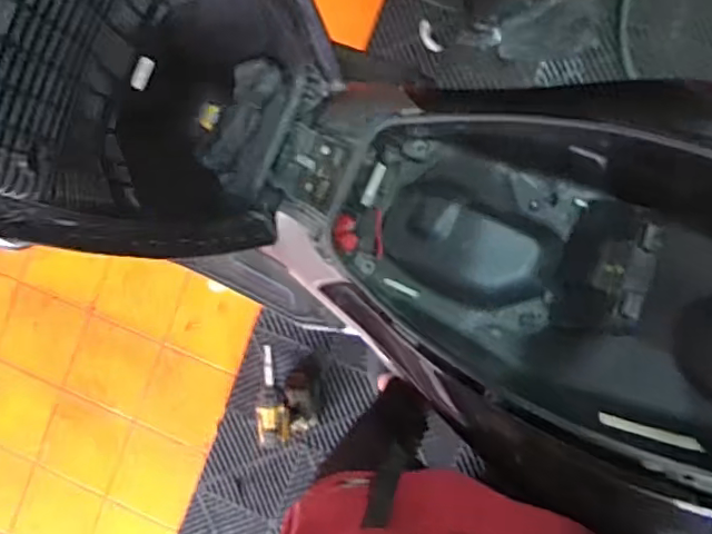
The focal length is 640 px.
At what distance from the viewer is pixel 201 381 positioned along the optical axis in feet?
5.062

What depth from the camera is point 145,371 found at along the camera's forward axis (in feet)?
5.178

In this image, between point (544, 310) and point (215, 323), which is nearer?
point (544, 310)

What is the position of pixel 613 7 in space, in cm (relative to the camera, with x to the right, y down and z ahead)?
(55.2, -55.7, 138.0)

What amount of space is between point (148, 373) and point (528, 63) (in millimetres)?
1143

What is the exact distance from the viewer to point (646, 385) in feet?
2.534

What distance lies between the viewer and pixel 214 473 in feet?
5.069

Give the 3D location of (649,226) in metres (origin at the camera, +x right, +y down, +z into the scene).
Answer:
(0.356, -0.049, 0.783)

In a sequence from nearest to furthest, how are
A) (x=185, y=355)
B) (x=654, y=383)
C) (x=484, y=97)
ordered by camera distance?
(x=654, y=383) → (x=484, y=97) → (x=185, y=355)

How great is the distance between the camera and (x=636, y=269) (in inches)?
31.04

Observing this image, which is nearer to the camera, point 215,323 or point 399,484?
point 399,484

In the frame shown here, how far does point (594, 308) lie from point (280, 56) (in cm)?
48.9

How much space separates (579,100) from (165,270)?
39.63 inches

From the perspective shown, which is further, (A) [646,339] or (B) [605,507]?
(A) [646,339]

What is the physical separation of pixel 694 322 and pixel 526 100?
0.483 metres

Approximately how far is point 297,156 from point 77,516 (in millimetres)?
1272

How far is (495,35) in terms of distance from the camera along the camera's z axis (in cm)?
140.9

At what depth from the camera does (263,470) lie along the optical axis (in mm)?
1525

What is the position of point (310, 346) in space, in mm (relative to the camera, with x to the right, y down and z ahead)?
(-100, 177, 1434)

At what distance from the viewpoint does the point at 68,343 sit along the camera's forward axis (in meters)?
1.597

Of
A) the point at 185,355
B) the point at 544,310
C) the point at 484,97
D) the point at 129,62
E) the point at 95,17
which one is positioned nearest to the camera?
the point at 95,17

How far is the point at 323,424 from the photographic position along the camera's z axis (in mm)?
1450

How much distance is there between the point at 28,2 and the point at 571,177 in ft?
2.274
